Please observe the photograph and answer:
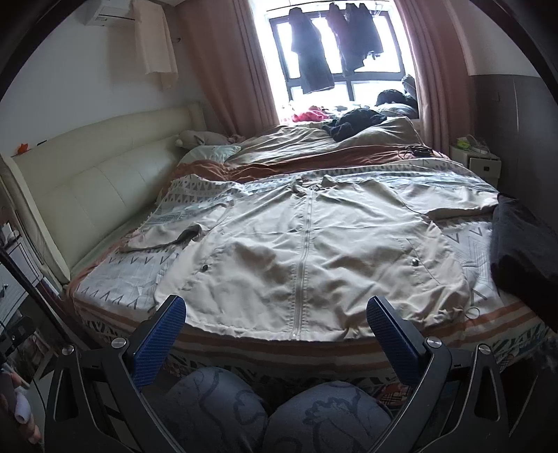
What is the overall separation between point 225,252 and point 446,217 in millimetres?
645

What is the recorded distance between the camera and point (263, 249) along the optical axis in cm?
54.9

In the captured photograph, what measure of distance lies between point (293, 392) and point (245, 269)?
288 millimetres

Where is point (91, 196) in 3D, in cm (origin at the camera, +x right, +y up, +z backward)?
(-87.0, 18.3, -74.3)

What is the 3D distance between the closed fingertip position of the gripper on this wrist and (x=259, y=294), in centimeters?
29.7

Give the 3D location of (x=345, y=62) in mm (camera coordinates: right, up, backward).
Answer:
(660, 1718, -1608)

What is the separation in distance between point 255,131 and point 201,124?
51.4 cm

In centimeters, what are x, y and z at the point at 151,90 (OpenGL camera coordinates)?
(-101.7, 116.5, -126.7)

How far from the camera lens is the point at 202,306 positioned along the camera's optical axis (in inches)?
15.85

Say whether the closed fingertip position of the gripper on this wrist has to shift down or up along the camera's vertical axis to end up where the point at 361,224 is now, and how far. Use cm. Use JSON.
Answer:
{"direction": "up", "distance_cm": 6.6}

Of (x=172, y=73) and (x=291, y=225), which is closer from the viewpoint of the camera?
(x=291, y=225)

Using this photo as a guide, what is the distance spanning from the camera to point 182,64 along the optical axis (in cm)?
150.3

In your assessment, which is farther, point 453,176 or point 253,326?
point 453,176

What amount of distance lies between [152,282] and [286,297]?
0.38 m

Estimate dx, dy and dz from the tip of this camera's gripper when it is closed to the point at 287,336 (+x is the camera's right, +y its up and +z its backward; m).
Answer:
(0.012, -0.115, -0.179)

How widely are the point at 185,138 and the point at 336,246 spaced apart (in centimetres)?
141.6

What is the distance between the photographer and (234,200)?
0.94 meters

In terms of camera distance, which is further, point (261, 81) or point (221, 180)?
point (261, 81)

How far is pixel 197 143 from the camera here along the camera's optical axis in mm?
1432

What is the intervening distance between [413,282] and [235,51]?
219.4 centimetres

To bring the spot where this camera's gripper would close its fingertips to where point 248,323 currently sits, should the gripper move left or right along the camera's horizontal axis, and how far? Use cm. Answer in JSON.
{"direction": "left", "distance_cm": 5.1}

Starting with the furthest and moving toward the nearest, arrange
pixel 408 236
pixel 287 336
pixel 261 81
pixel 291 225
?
pixel 261 81
pixel 291 225
pixel 408 236
pixel 287 336

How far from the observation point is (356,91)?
2.18 metres

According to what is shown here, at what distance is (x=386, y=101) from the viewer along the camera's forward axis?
170.4cm

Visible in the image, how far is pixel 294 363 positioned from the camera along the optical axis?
0.993 ft

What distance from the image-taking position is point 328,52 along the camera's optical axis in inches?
72.63

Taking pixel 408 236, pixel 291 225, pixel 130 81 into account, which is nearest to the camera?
pixel 408 236
